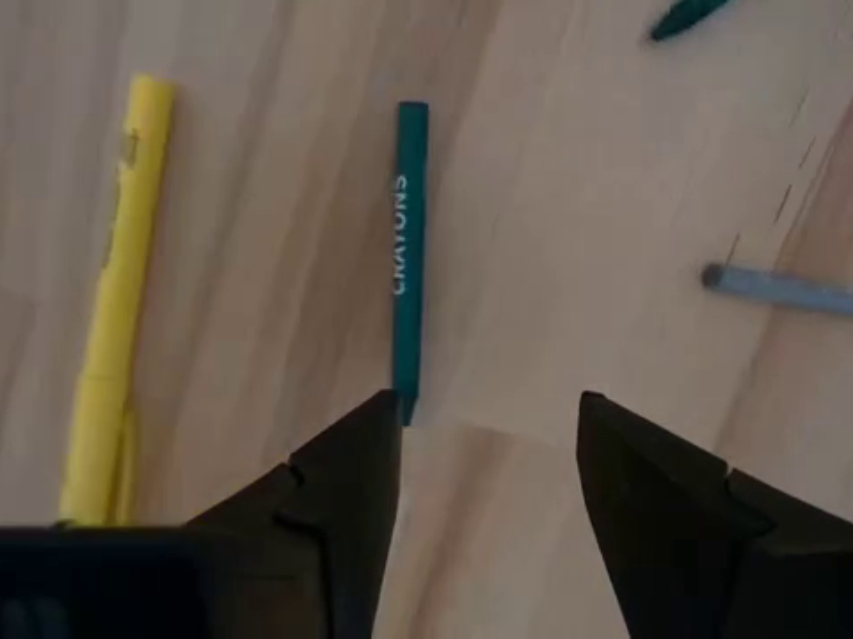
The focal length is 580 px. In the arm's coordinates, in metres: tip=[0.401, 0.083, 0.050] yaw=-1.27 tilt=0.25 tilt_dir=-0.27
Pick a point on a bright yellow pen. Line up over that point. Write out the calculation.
Bright yellow pen: at (114, 338)
Where the gripper would land: (453, 362)
Offset right in the image: about -0.088 m
Offset up in the image: about 0.011 m
Image right, in the arm's axes = (cos(yaw), sin(yaw)) = (cos(-1.27), sin(-1.27)) = (0.296, -0.955)
Image up, in the arm's axes = (-sin(yaw), cos(yaw)) = (0.955, 0.296)
Move = offset right * image right + offset up * image up = -0.088 * (0.296, -0.955) + 0.011 * (0.955, 0.296) = (-0.016, 0.087) m
New position = tip + move = (0.401, 0.083) + (-0.016, 0.087) = (0.385, 0.170) m
Distance to move = sqrt((-0.016)^2 + 0.087^2) = 0.088 m
Lined up before the move (within 0.02 m)? 0.088 >= 0.02, so no
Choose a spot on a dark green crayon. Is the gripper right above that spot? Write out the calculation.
Dark green crayon: at (409, 258)
Where the gripper would land: (453, 362)
Offset right in the image: about -0.012 m
Offset up in the image: about 0.031 m
Image right, in the arm's axes = (cos(yaw), sin(yaw)) = (cos(-1.27), sin(-1.27)) = (0.296, -0.955)
Image up, in the arm's axes = (-sin(yaw), cos(yaw)) = (0.955, 0.296)
Move = offset right * image right + offset up * image up = -0.012 * (0.296, -0.955) + 0.031 * (0.955, 0.296) = (0.026, 0.021) m
New position = tip + move = (0.401, 0.083) + (0.026, 0.021) = (0.427, 0.104) m
Distance to move = sqrt(0.026^2 + 0.021^2) = 0.033 m
Lined up (within 0.02 m)? 0.033 >= 0.02, so no
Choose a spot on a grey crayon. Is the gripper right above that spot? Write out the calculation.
Grey crayon: at (821, 297)
Where the gripper would land: (453, 362)
Offset right in the image: about 0.119 m
Offset up in the image: about 0.018 m
Image right, in the arm's axes = (cos(yaw), sin(yaw)) = (cos(-1.27), sin(-1.27)) = (0.296, -0.955)
Image up, in the arm's axes = (-sin(yaw), cos(yaw)) = (0.955, 0.296)
Move = offset right * image right + offset up * image up = 0.119 * (0.296, -0.955) + 0.018 * (0.955, 0.296) = (0.052, -0.108) m
New position = tip + move = (0.401, 0.083) + (0.052, -0.108) = (0.453, -0.025) m
Distance to move = sqrt(0.052^2 + (-0.108)^2) = 0.120 m
Lined up (within 0.02 m)? 0.120 >= 0.02, so no
